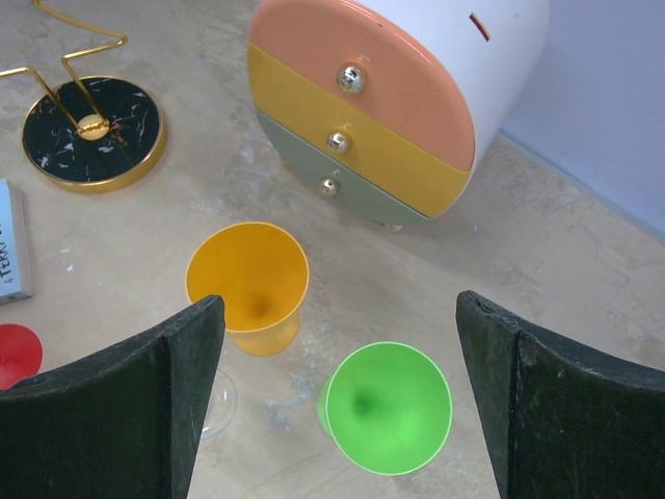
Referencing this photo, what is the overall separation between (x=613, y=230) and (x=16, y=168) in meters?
0.74

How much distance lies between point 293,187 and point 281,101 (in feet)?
0.44

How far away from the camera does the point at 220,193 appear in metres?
0.49

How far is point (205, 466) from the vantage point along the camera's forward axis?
385 millimetres

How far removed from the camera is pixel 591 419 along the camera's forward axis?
6.8cm

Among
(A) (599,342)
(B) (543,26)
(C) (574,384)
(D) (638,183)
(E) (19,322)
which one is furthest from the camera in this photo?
(D) (638,183)

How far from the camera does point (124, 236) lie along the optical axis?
1.492 ft

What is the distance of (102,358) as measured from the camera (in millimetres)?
89

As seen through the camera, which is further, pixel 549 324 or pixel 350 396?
pixel 549 324

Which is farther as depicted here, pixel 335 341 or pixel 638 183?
pixel 638 183

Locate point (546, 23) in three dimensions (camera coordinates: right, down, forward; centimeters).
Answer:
(18.2, -20.4, 35.4)

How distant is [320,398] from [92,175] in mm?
352

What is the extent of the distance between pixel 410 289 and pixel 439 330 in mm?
55

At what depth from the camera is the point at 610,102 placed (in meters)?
0.47

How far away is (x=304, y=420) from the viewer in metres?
0.41

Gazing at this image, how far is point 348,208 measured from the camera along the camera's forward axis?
0.50 metres

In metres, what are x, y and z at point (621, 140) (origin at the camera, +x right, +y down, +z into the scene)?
(0.349, -0.141, 0.497)
